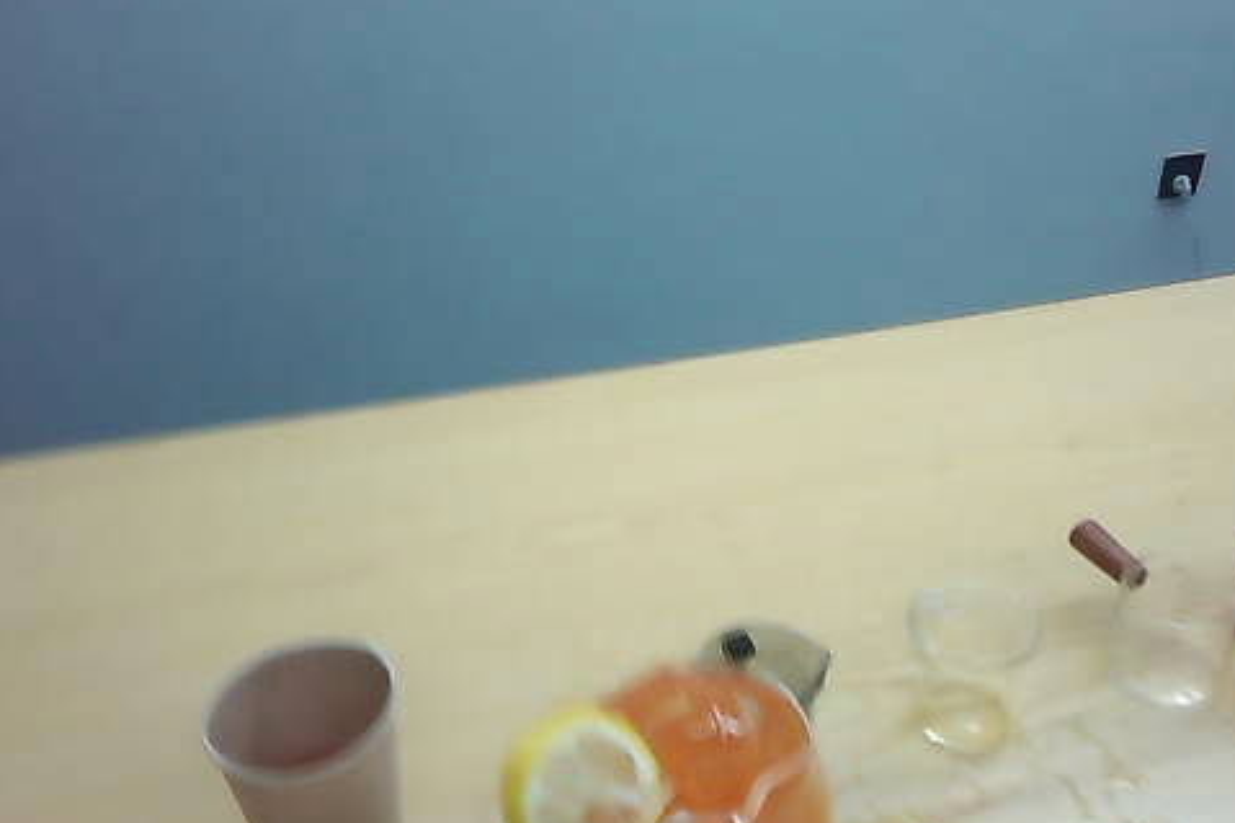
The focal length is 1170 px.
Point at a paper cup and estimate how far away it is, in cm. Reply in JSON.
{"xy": [297, 728], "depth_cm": 50.1}
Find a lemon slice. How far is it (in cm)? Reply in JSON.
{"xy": [583, 793], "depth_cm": 29.3}
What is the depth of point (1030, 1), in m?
1.994
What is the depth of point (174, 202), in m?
1.704
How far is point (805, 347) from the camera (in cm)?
91.5
